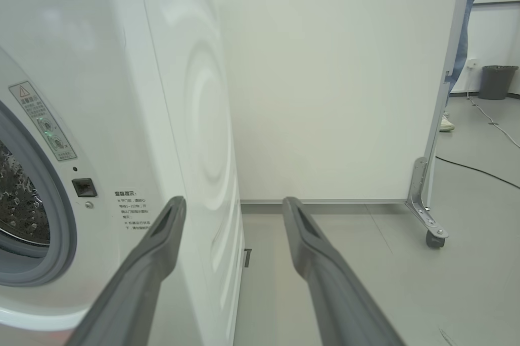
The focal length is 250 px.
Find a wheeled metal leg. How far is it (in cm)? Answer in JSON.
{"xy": [436, 235], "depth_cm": 67.6}
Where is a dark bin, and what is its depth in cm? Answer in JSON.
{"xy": [497, 73], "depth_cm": 206.7}
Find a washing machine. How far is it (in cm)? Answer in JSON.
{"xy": [65, 120], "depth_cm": 19.7}
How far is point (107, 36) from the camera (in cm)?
16.6
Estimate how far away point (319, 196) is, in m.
0.866
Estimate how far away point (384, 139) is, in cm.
74.2
